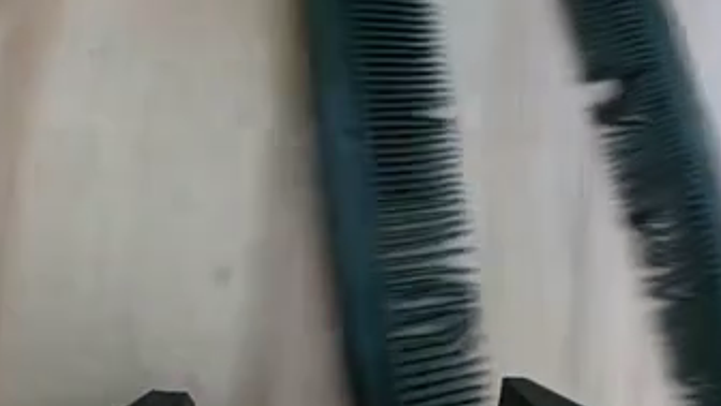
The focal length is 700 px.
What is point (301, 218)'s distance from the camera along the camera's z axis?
0.403 ft

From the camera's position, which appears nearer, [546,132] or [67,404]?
[67,404]

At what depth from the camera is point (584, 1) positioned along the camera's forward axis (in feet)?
0.548

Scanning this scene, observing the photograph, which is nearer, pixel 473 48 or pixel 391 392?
pixel 391 392

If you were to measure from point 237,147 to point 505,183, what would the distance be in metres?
0.058

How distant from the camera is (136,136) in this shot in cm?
11.0

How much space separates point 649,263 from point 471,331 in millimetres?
53

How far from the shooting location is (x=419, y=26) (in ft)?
0.466

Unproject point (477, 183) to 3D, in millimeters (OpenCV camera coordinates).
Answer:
(23, -3, 144)

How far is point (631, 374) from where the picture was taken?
0.157m

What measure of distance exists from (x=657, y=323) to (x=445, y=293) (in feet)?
0.195

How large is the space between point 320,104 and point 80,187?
0.046m

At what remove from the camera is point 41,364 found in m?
0.097

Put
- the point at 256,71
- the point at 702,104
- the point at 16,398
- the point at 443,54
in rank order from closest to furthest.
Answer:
the point at 16,398
the point at 256,71
the point at 443,54
the point at 702,104

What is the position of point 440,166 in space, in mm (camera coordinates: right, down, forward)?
(15, -7, 140)

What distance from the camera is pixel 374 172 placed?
131 millimetres

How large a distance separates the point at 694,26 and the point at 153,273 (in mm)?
148

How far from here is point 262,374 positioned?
114 millimetres

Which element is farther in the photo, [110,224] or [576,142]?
[576,142]

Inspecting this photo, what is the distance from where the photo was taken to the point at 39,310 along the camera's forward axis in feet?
0.322

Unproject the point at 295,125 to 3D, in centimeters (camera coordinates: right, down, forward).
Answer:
(-1.2, -1.3, 12.5)

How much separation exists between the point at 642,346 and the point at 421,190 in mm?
67

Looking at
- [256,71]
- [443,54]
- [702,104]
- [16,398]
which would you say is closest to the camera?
[16,398]
